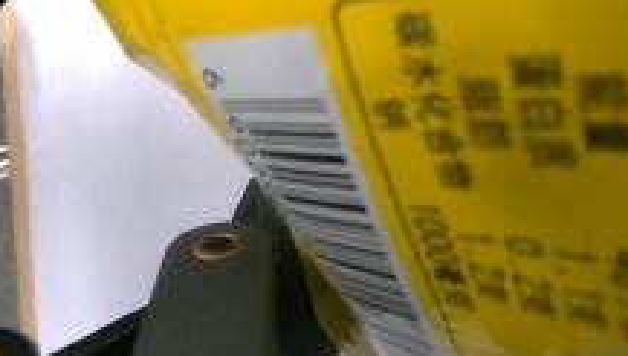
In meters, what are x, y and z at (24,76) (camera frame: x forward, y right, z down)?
(0.276, -0.119, -0.043)

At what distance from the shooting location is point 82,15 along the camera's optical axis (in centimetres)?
29.6

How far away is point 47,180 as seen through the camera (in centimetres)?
23.7

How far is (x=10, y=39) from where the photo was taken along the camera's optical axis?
295 millimetres

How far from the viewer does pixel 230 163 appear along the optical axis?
0.740 feet

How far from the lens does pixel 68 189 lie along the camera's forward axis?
233 mm

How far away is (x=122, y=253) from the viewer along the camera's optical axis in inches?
8.33

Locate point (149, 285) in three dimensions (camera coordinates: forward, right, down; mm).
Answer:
(203, -49, 32)

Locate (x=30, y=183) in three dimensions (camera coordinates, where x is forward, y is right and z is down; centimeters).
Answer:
(23.9, -9.9, 0.1)

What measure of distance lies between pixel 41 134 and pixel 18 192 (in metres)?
0.025

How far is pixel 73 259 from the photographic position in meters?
0.215

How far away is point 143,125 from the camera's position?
0.803 feet

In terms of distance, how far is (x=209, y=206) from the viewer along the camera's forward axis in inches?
8.52
